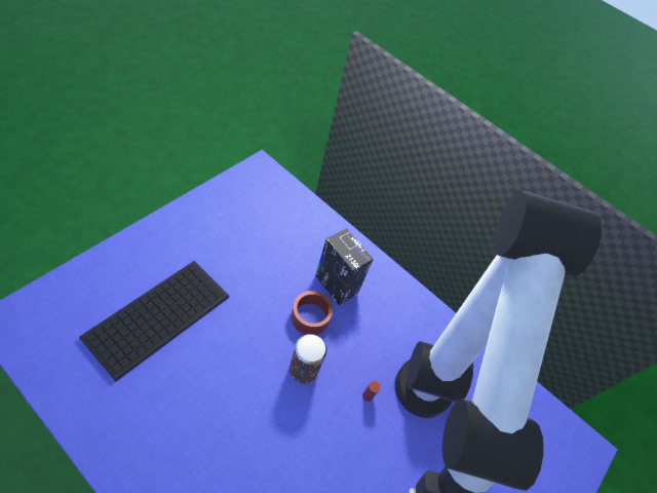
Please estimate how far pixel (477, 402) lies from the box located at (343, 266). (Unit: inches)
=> 18.6 inches
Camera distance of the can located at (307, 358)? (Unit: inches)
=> 38.9 inches
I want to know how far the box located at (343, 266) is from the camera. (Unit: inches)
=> 43.5 inches
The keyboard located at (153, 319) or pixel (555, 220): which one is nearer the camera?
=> pixel (555, 220)
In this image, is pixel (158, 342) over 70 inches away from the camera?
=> nope
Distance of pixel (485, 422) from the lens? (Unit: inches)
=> 26.9 inches
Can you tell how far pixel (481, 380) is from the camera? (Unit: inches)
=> 28.1 inches
